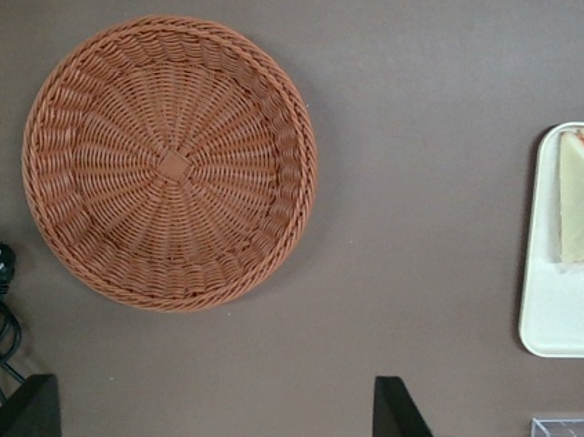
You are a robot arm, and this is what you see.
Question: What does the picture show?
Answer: A round woven basket lies on a plain grey-brown surface, with part of a white tray holding a pale item at the right and dark gripper fingers at the bottom.

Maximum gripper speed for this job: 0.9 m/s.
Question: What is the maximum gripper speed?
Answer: 0.9 m/s

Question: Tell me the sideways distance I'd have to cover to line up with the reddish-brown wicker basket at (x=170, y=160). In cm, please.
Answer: left 8.1

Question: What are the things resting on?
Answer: A plain grey-brown surface.

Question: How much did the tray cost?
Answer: Can't tell from the photo.

